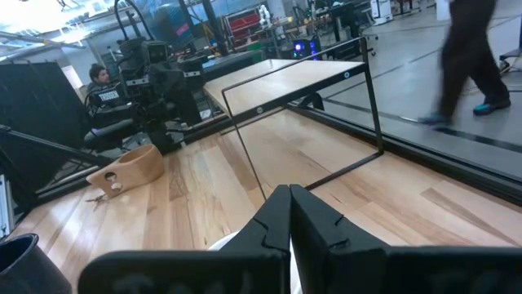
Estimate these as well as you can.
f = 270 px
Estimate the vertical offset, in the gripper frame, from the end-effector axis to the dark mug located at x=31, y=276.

down by 0.180 metres

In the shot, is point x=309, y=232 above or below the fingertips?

below

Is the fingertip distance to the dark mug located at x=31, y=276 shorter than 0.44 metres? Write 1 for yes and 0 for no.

1

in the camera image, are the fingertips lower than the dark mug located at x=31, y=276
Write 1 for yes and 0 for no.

0

